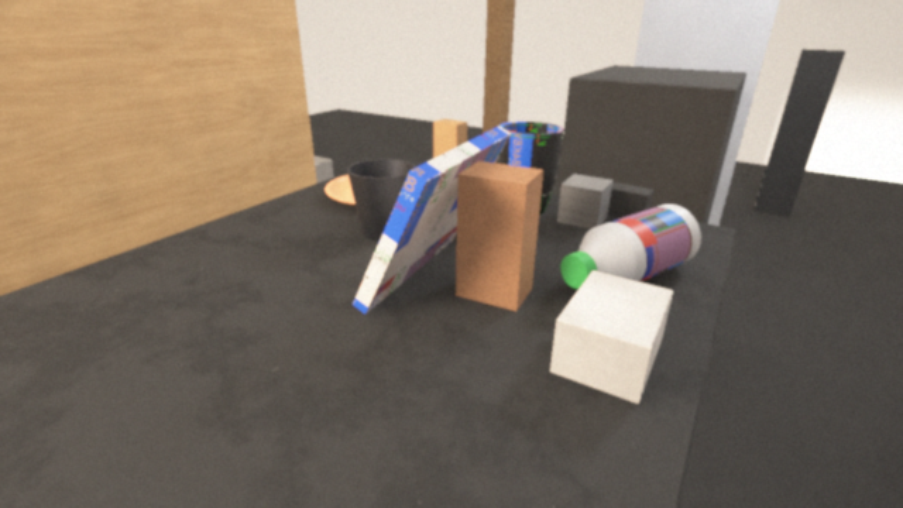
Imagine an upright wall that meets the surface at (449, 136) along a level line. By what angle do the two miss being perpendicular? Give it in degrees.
90
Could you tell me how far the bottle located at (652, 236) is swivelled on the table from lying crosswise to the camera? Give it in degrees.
35
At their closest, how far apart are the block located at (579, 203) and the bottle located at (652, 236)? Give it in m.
0.06
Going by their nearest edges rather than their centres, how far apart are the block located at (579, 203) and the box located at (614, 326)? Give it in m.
0.20
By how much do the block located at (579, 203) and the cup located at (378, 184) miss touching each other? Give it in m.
0.18
